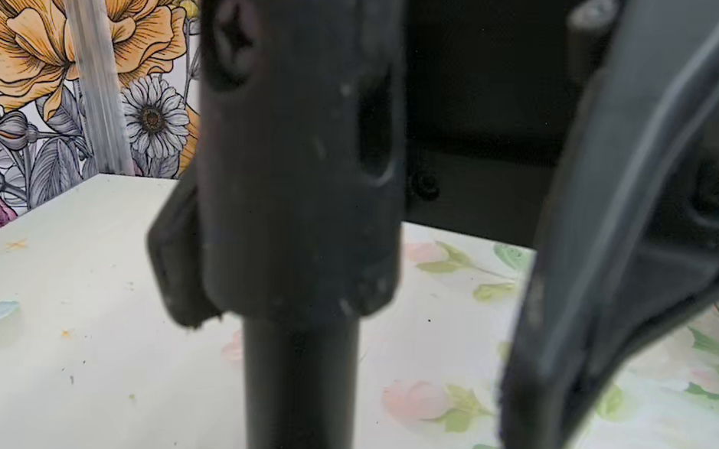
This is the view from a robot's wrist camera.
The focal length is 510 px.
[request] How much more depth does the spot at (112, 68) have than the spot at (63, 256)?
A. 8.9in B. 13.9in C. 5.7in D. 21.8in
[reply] A
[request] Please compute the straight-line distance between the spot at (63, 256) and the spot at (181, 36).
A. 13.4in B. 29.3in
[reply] A
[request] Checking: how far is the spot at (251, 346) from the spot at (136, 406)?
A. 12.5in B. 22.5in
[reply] A
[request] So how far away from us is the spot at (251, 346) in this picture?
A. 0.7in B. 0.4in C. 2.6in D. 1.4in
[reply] C
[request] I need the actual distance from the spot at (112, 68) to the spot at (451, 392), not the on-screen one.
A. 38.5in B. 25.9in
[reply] B
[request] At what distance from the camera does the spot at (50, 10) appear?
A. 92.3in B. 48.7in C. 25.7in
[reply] C
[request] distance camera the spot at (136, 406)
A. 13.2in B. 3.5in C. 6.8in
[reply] A
